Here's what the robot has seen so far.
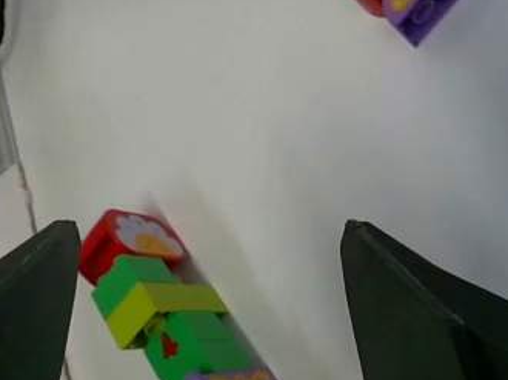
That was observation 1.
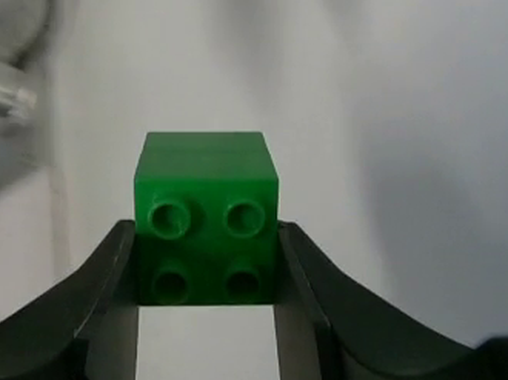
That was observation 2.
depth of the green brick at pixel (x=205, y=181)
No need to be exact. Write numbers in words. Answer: Thirteen centimetres
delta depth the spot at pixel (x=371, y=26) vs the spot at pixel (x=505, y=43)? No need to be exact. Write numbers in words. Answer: Four centimetres
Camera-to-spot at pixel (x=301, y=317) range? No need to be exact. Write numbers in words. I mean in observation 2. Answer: Ten centimetres
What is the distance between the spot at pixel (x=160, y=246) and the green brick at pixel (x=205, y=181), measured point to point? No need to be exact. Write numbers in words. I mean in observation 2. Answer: Two centimetres
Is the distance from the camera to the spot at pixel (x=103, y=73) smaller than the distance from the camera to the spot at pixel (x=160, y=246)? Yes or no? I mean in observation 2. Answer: No
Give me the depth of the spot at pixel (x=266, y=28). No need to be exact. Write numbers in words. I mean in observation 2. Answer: Thirty-seven centimetres
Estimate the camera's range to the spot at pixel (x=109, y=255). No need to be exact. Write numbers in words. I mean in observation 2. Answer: Twelve centimetres
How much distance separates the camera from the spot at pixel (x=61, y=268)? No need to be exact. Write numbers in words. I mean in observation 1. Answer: Thirteen centimetres
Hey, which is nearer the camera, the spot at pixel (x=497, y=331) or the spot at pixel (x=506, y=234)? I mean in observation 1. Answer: The spot at pixel (x=497, y=331)
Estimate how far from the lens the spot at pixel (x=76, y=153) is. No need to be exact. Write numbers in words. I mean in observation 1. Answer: Forty-five centimetres
